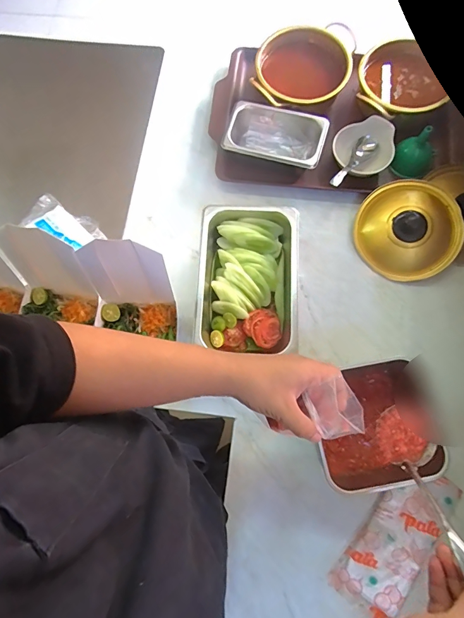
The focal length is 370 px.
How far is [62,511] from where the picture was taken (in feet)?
0.737

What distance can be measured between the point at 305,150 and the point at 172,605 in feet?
2.262

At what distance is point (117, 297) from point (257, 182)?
13.26 inches

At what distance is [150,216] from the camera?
699mm

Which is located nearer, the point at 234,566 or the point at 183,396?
the point at 183,396

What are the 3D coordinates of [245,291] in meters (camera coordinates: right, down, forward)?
(0.022, -0.029, 0.612)

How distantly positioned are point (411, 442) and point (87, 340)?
36.0 cm

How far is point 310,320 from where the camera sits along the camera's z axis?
0.629 m

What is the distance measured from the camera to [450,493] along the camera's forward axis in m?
0.545

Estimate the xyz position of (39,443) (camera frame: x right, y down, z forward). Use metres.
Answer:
(-0.148, 0.103, 0.286)

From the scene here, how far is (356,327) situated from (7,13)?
2355 mm

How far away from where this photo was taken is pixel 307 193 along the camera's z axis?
2.266 feet

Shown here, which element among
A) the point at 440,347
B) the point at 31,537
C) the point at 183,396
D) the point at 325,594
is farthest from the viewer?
the point at 440,347

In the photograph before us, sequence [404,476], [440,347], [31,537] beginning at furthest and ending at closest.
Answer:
[440,347] → [404,476] → [31,537]

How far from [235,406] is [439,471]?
0.287 m

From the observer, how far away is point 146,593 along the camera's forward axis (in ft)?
0.736

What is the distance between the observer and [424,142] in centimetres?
63.8

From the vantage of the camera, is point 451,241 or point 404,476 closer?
point 404,476

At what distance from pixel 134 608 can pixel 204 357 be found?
0.665 feet

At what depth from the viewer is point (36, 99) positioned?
0.755m

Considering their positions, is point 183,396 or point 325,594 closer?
point 183,396

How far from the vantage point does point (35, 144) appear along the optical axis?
74.7cm

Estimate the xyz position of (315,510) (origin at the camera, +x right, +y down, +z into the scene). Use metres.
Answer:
(0.125, 0.304, 0.561)
